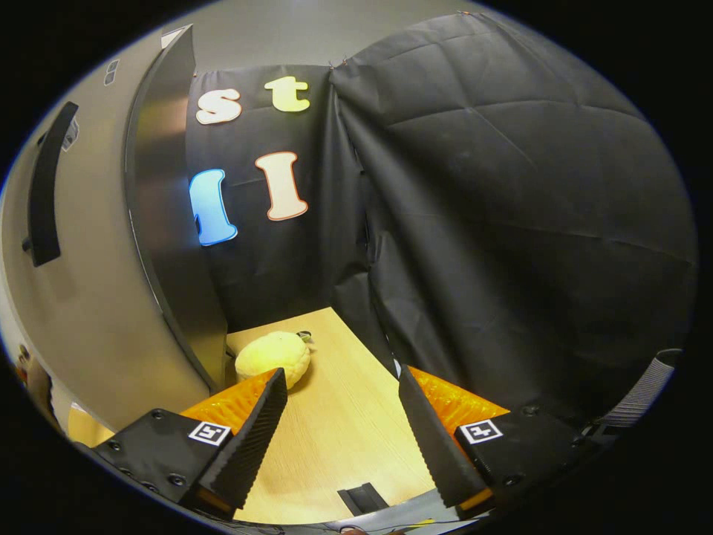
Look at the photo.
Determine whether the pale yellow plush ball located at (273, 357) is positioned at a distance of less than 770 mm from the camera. yep
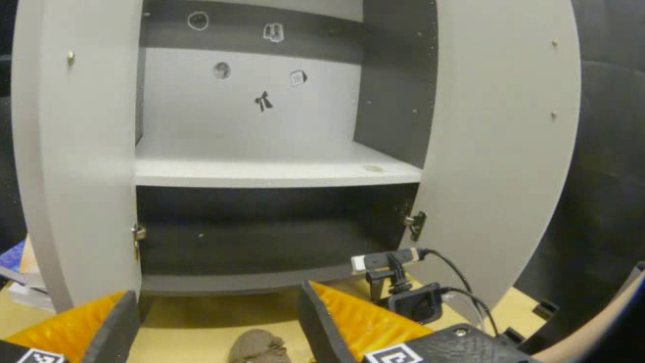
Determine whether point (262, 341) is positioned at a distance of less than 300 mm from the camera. nope
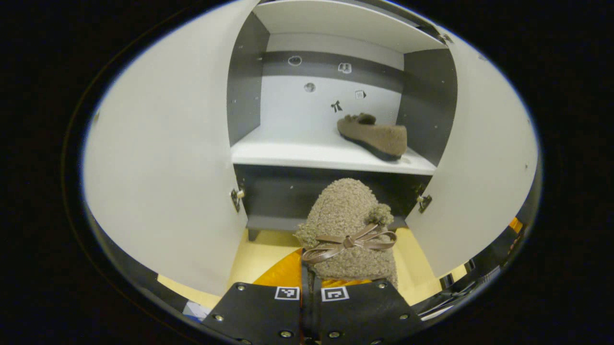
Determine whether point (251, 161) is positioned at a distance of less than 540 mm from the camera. yep
